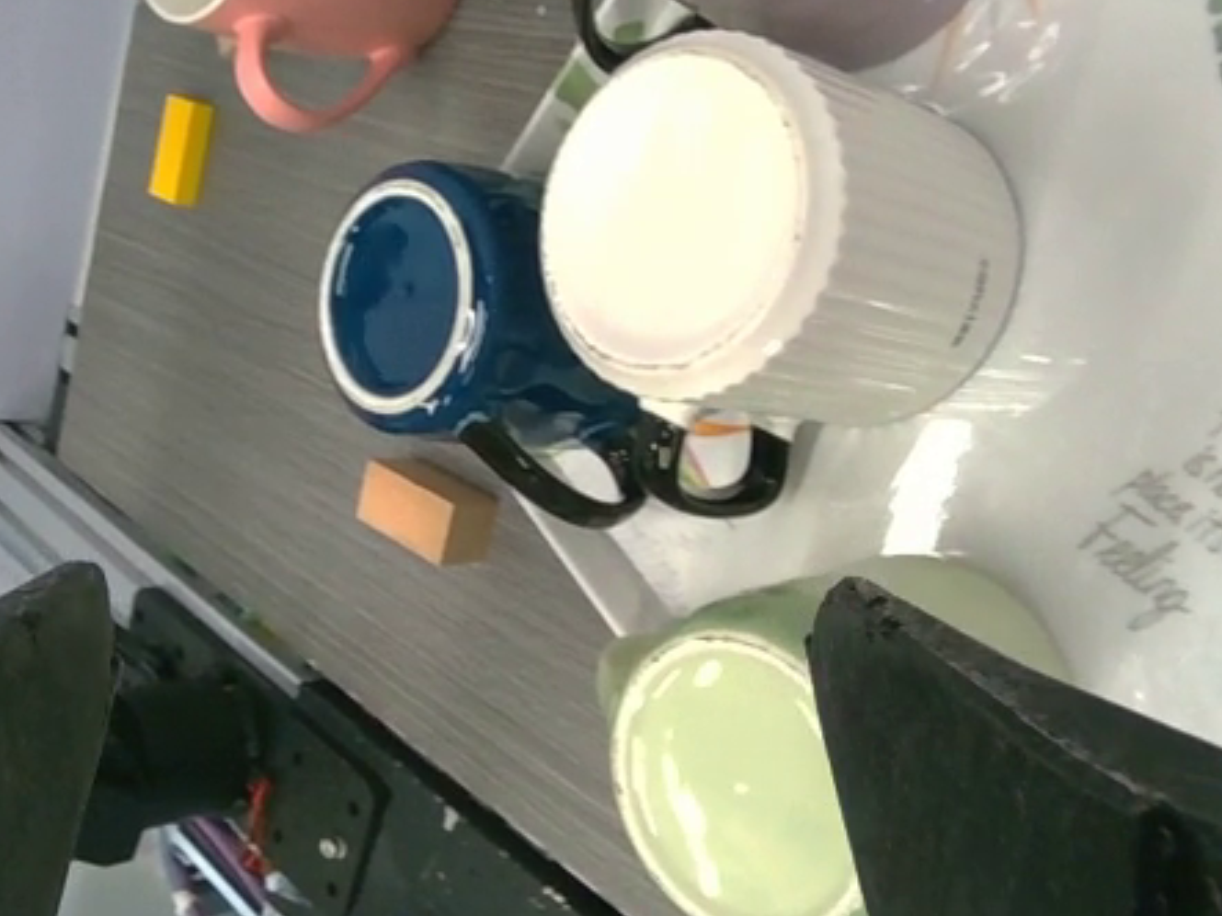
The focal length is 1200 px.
[INFO] the white mug at pixel <784, 241> est. width: 7.7 centimeters.
[INFO] the white mug at pixel <784, 241> length: 12.1 centimeters.
